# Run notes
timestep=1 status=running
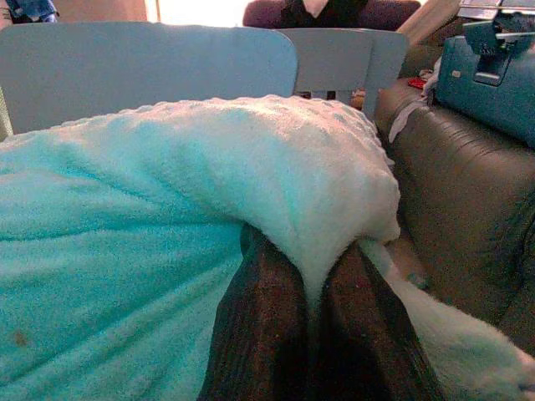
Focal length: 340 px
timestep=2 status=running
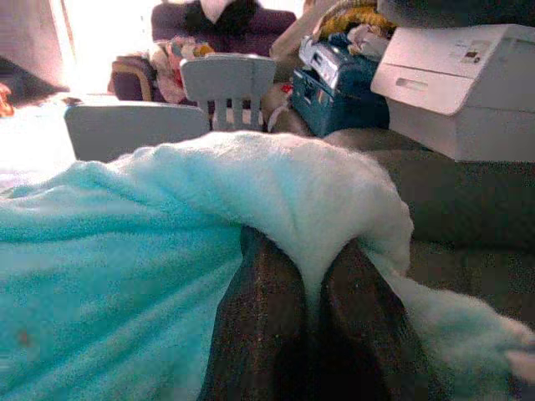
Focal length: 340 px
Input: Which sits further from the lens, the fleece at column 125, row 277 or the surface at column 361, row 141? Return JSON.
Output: {"result": "surface at column 361, row 141"}
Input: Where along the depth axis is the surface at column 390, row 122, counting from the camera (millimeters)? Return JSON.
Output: {"result_mm": 1077}
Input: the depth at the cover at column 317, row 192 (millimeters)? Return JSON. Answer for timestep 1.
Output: {"result_mm": 72}
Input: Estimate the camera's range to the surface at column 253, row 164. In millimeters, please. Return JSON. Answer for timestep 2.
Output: {"result_mm": 85}
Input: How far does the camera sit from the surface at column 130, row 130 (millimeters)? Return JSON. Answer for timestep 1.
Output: {"result_mm": 107}
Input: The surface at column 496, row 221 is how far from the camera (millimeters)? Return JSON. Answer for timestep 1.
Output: {"result_mm": 556}
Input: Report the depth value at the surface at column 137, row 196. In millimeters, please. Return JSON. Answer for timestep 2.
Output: {"result_mm": 98}
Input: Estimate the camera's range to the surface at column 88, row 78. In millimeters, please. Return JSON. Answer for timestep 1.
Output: {"result_mm": 409}
